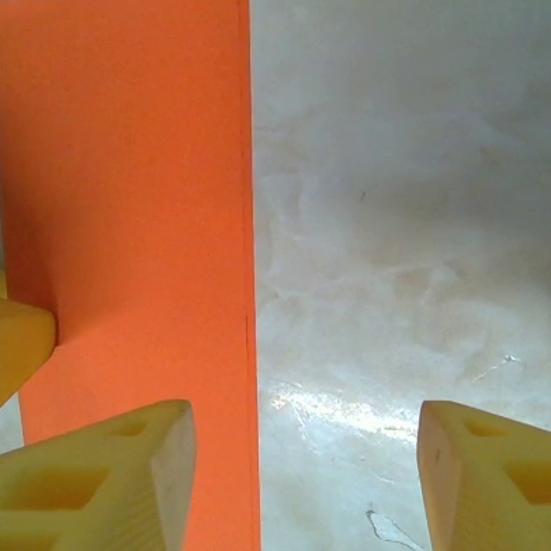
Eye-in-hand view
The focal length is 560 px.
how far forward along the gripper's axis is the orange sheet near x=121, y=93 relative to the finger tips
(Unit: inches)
3.6 inches ahead.
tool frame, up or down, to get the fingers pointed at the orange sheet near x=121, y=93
Move the gripper up.
